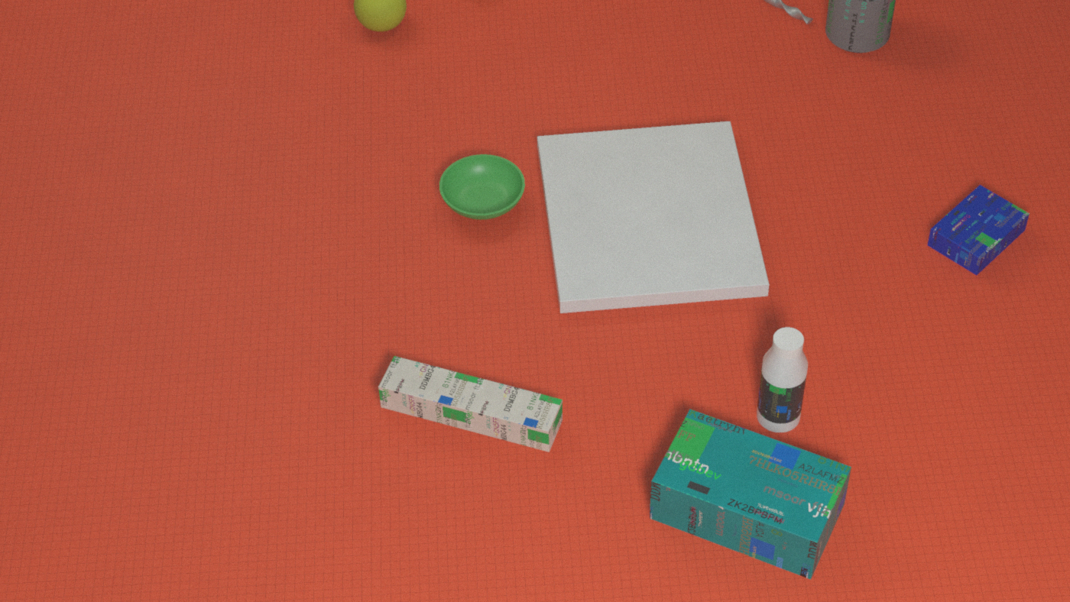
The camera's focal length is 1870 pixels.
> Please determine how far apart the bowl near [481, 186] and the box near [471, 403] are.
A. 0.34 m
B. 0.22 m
A
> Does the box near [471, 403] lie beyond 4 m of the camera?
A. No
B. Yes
A
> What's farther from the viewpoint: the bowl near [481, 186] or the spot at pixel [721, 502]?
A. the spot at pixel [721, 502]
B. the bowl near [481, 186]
B
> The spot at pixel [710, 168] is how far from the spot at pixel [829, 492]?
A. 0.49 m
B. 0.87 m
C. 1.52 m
A
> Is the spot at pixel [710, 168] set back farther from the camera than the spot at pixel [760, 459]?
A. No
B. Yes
B
